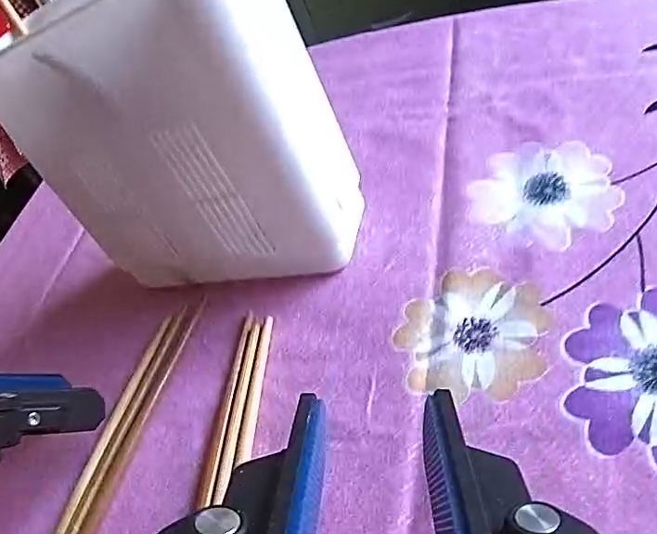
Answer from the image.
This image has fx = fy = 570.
(1) Work out how far the spot at pixel (98, 434) is from the camera's viewpoint. (Unit: millimetres) A rough figure will do.
Solution: 256 millimetres
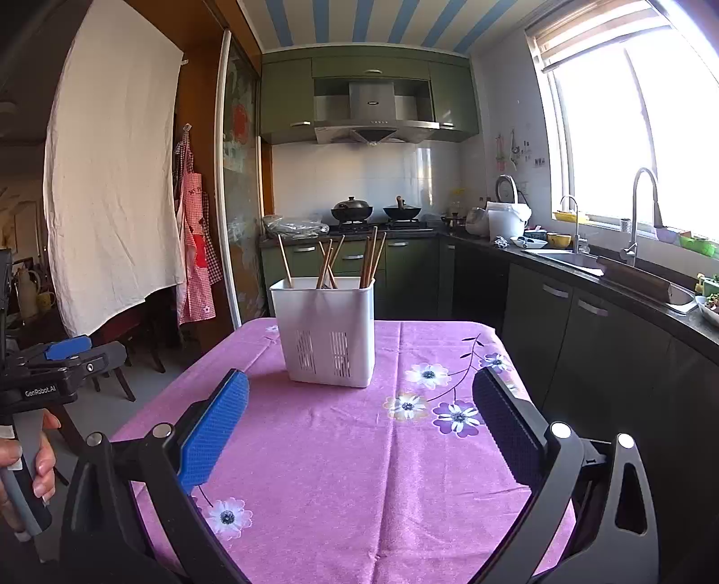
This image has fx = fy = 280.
(2) Work out how far the spot at pixel (305, 413) is from the camera's viewpoint. (Unit: millimetres) A rough figure will do.
Solution: 354 millimetres
